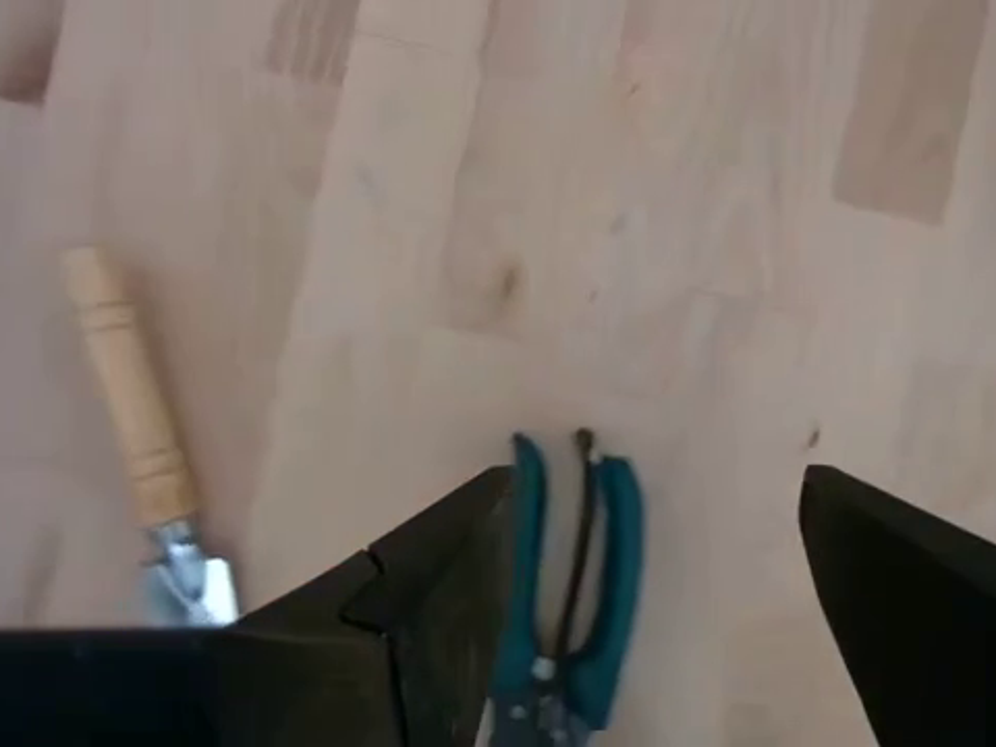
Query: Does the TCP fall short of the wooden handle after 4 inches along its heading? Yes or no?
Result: yes
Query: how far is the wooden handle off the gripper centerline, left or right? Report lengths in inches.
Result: 7 inches to the left
